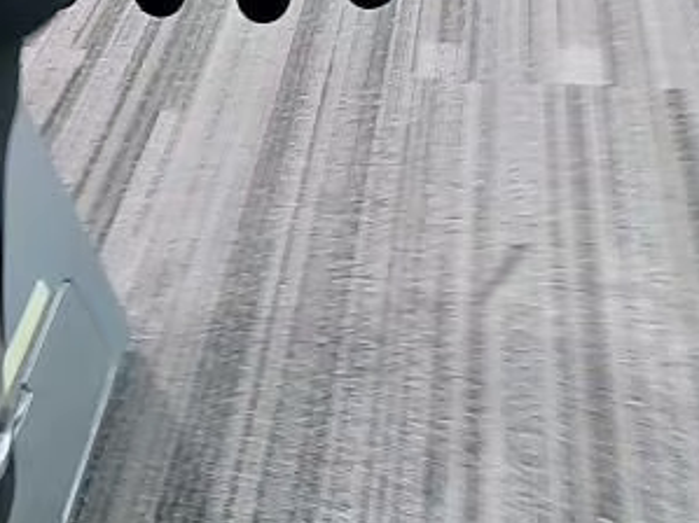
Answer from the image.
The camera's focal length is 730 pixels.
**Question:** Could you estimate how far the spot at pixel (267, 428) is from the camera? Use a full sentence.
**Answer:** The z-distance from the camera to the spot at pixel (267, 428) is 46.9 cm.

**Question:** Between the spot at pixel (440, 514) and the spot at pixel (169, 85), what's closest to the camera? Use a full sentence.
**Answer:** Between the spot at pixel (440, 514) and the spot at pixel (169, 85), the one that comes first in depth is the spot at pixel (440, 514).

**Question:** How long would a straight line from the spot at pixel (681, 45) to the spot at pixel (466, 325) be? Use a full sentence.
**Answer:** In the real scene, the spot at pixel (681, 45) and the spot at pixel (466, 325) are separated by 37.4 cm, point to point.

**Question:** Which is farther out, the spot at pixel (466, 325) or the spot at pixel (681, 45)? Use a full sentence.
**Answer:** Checking the spot at pixel (466, 325) against the spot at pixel (681, 45), the farther from the camera turns out to be the spot at pixel (681, 45).

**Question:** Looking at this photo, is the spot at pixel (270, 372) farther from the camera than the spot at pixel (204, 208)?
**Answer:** No.

